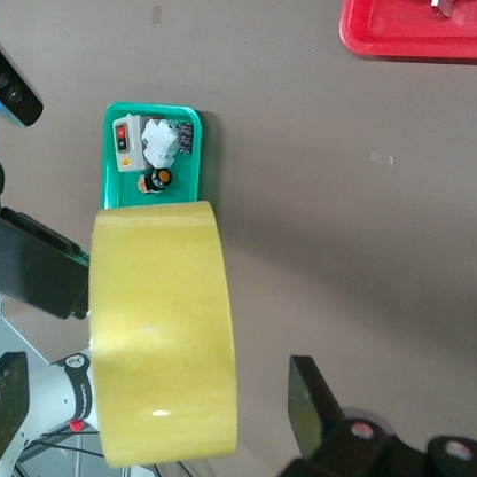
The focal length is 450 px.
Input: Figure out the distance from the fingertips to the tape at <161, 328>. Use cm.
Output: 2.5 centimetres away.
